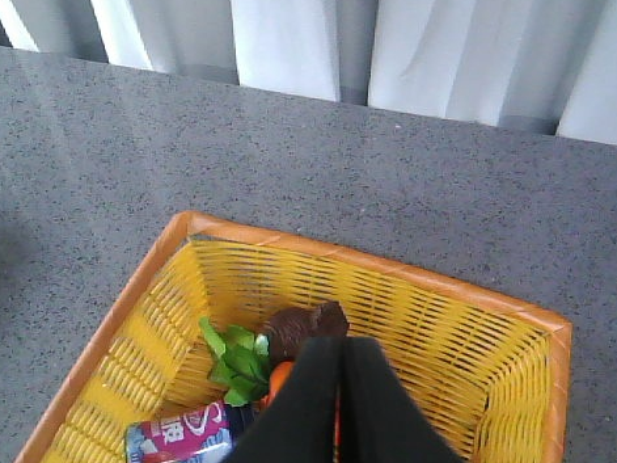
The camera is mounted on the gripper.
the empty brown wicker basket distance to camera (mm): no empty brown wicker basket in view
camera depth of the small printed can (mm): 389
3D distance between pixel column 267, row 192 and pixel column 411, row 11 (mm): 193
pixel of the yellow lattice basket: column 501, row 348
